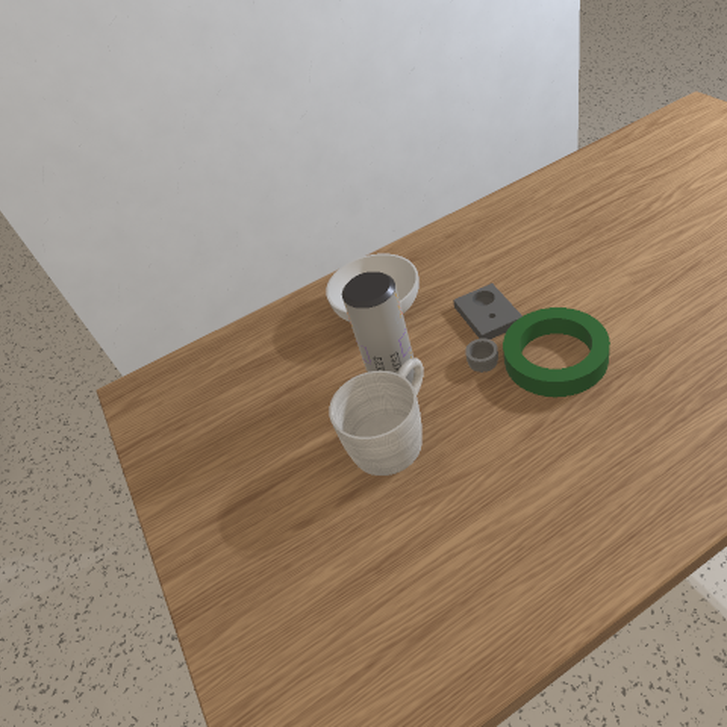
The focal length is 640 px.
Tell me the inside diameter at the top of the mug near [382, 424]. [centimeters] Approx. 7.9 centimetres.
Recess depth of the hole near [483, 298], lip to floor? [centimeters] Approx. 1.0 centimetres.
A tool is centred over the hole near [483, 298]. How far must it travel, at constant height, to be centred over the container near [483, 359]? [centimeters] Approx. 9.2 centimetres.
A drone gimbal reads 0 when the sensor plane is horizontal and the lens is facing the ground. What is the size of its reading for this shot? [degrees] Approx. 46°.
